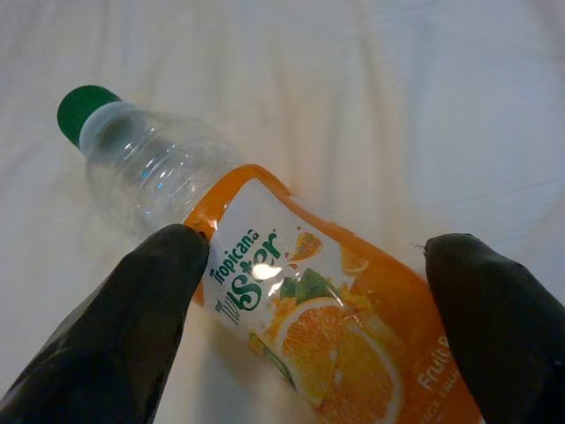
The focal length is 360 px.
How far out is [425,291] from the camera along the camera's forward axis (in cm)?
9.4

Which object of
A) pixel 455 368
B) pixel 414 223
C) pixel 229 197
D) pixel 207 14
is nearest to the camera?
pixel 455 368

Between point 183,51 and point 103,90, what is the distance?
0.098 m

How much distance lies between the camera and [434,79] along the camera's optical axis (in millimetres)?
156

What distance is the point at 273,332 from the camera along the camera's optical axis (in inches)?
3.88

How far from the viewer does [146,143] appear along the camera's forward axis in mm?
127

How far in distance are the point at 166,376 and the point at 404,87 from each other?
0.476 ft

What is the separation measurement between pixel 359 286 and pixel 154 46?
21.1 cm

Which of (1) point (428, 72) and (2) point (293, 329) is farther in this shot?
(1) point (428, 72)

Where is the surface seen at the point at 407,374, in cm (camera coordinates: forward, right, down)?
(8.4, 2.8, 3.8)

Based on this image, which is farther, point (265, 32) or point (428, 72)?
point (265, 32)

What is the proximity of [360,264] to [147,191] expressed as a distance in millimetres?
78

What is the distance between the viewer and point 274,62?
19.0cm

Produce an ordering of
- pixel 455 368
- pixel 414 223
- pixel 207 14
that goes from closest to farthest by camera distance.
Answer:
1. pixel 455 368
2. pixel 414 223
3. pixel 207 14

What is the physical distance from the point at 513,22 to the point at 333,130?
0.091 metres

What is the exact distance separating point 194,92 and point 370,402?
0.573 ft

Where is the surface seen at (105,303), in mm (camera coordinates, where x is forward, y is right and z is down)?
(63, -32, 16)

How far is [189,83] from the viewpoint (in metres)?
0.203

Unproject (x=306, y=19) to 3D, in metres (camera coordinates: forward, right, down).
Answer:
(0.195, 0.012, -0.106)

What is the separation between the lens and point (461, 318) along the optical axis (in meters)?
0.080

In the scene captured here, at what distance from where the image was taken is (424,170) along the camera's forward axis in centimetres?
14.0

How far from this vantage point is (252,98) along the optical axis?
185 mm

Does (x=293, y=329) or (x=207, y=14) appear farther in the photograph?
(x=207, y=14)
